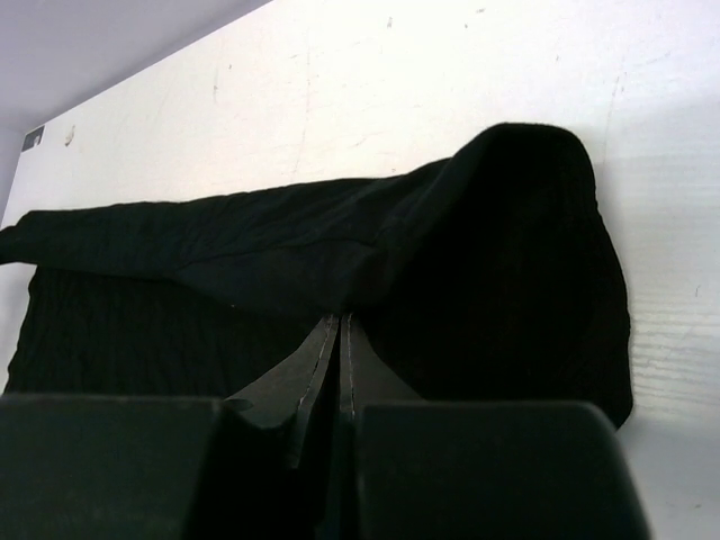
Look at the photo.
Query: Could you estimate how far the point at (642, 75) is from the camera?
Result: 0.178 m
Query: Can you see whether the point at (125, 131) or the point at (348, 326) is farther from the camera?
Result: the point at (125, 131)
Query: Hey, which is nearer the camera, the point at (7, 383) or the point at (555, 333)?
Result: the point at (555, 333)
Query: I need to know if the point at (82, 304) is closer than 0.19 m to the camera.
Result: nope
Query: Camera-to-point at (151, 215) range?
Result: 0.394 m
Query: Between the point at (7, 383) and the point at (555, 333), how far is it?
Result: 0.692 m
